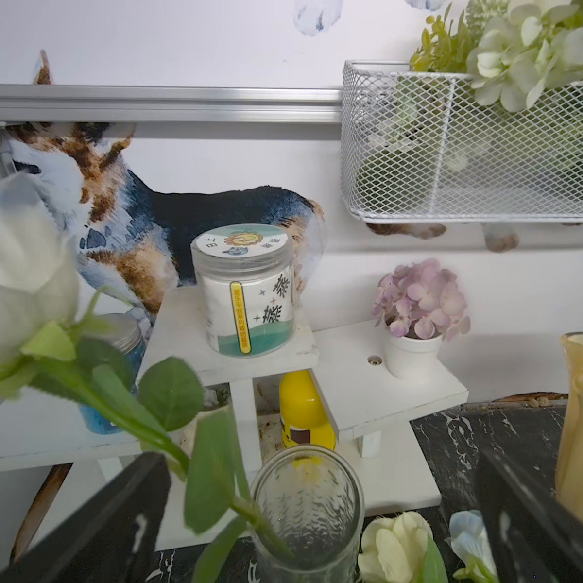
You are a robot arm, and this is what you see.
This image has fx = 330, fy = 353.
How far should I advance the hand so its fingertips are level with the jar at (242, 256)?

around 16.4 centimeters

Find the left/right offset of the jar at (242, 256) relative to the tips of the gripper.

left 6.1 centimeters

